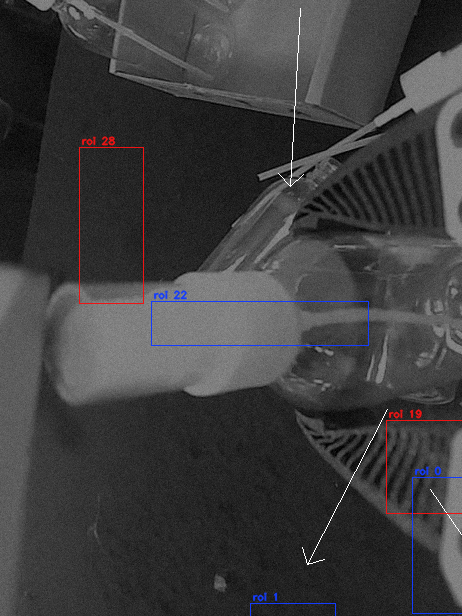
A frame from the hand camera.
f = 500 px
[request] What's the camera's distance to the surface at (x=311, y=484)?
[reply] about 26.6 cm
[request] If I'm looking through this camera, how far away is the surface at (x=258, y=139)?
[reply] about 27.4 cm
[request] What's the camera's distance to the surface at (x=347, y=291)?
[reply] about 11.0 cm
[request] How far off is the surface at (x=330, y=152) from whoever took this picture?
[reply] about 24.4 cm
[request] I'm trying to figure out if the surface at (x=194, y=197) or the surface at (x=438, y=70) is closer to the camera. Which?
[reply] the surface at (x=438, y=70)
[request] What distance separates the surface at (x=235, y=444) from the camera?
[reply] about 29.3 cm
